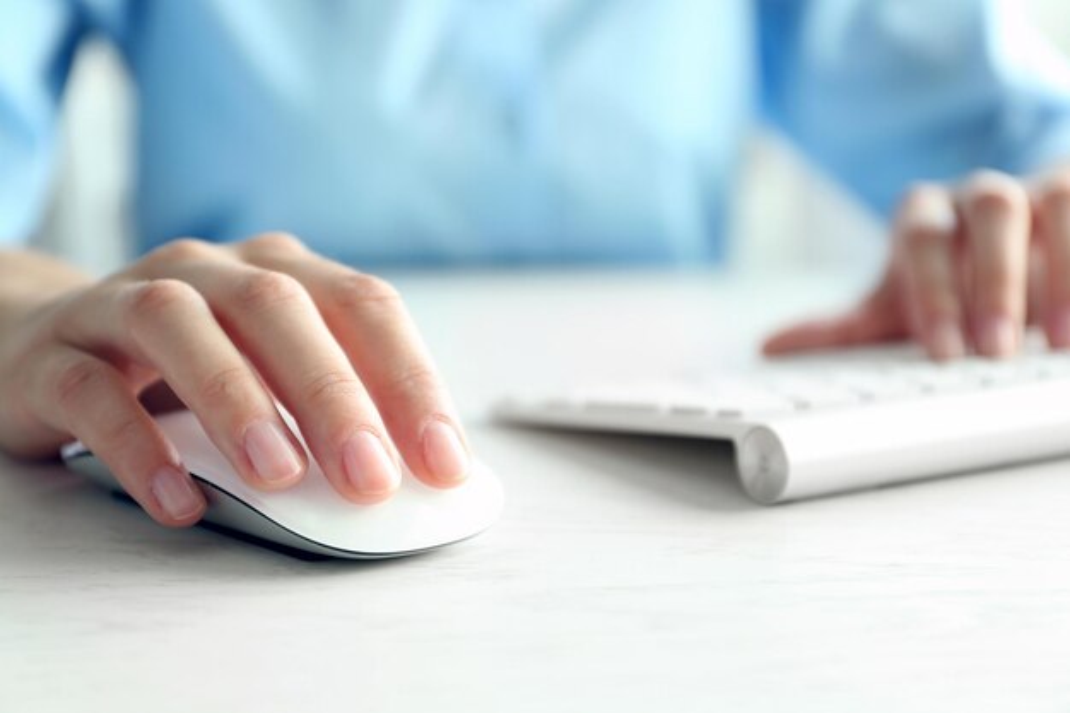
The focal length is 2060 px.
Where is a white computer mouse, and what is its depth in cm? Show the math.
Position in the image: (320, 503)
Edges: (64, 459), (491, 524)
Size in pixels = √((491 − 64)² + (524 − 459)²) = 432 px
Real size ≈ 9.8 cm
Depth = focal length × real size ÷ size in pixels = 2060 × 9.8 ÷ 432 = 46.7 cm
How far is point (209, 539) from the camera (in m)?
0.489
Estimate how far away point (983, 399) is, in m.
0.548
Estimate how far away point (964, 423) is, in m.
0.540
